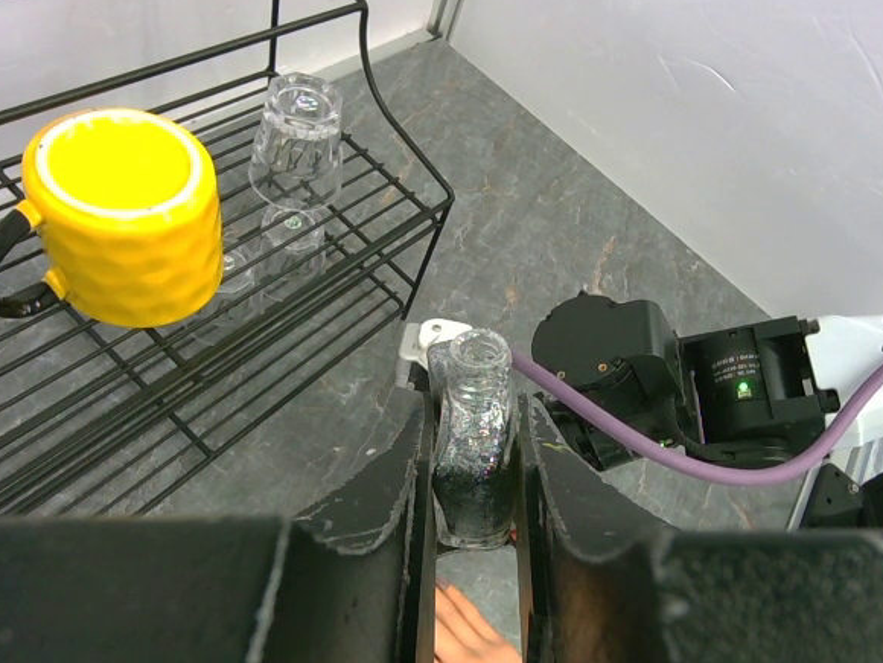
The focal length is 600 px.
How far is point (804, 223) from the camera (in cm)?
72.8
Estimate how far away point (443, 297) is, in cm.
59.9
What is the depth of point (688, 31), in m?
0.683
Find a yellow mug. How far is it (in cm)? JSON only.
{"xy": [122, 212], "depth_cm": 27.4}
